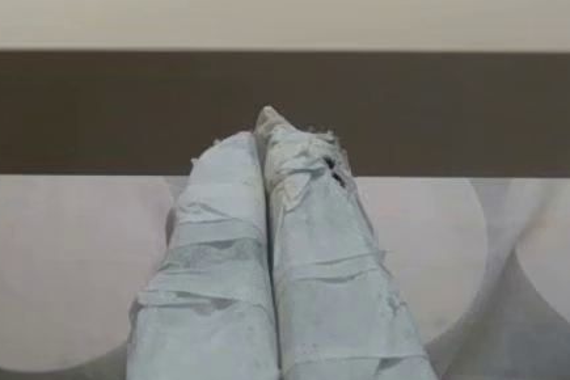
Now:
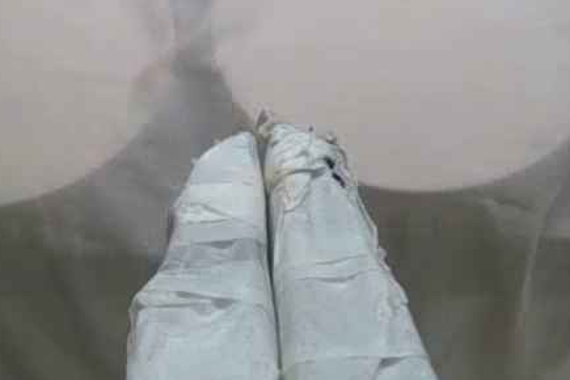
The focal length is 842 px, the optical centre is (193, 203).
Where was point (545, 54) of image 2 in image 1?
[447, 253]
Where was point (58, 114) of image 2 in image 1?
[98, 296]
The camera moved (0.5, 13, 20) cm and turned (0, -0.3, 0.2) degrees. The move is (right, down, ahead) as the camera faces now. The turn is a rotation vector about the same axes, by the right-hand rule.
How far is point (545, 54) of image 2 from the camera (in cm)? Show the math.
In image 1: (447, 253)
Lens distortion: small
Corrected for the turn = (447, 253) rotated by (0, 0.3, -0.2) degrees = (452, 252)
Disparity in y = 252 - 54 = 198 px
Pixels from centre = 252 - 203 = 49 px
Depth = (focal length * move down - pixels from centre * move ahead) / disparity = (842 * 13 - 49 * 20) / 198 = (10946 - 980) / 198 = 9966 / 198 = 50.3 cm
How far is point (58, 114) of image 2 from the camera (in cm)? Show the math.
In image 1: (98, 296)
Lens distortion: small
Corrected for the turn = (98, 296) rotated by (0, 0.3, -0.2) degrees = (103, 296)
Disparity in y = 296 - 114 = 182 px
Pixels from centre = 296 - 203 = 93 px
Depth = (focal length * move down - pixels from centre * move ahead) / disparity = (842 * 13 - 93 * 20) / 182 = (10946 - 1860) / 182 = 9086 / 182 = 49.9 cm
